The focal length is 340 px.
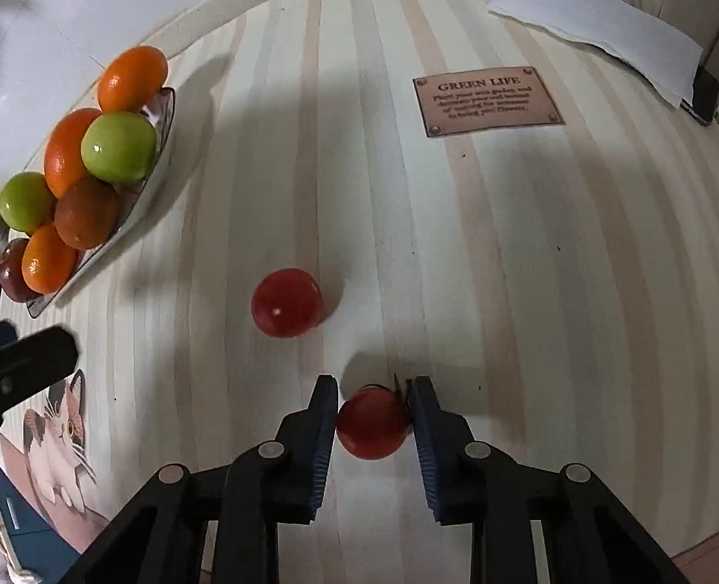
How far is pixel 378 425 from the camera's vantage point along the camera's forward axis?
111 mm

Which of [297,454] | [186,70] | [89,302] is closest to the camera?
[297,454]

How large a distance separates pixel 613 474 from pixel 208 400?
19.4cm

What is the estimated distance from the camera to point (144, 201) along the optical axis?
184 millimetres

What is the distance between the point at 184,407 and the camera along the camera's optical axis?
6.32 inches

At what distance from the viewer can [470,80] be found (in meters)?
0.15

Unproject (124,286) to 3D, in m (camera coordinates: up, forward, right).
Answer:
(0.005, 0.200, -0.170)

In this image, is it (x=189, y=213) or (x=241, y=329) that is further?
(x=189, y=213)

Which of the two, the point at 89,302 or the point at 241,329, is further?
the point at 89,302

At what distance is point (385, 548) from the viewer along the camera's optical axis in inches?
4.49

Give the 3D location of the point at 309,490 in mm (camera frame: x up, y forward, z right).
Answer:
(-46, 68, -12)

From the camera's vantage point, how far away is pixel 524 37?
152 millimetres

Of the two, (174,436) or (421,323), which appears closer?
(421,323)

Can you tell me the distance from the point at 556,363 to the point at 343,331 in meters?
0.09

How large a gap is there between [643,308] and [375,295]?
11.9cm

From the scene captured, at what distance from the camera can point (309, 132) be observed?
6.95 inches

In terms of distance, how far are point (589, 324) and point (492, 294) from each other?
0.143 ft

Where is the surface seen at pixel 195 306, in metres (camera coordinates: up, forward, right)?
(-0.008, 0.172, -0.091)

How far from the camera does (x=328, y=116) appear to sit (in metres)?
0.17

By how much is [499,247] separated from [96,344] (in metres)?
0.28

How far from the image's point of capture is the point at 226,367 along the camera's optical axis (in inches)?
6.17

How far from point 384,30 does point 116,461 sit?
36.0cm

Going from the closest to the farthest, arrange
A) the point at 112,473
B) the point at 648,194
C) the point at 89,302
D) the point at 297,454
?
the point at 297,454 < the point at 648,194 < the point at 112,473 < the point at 89,302
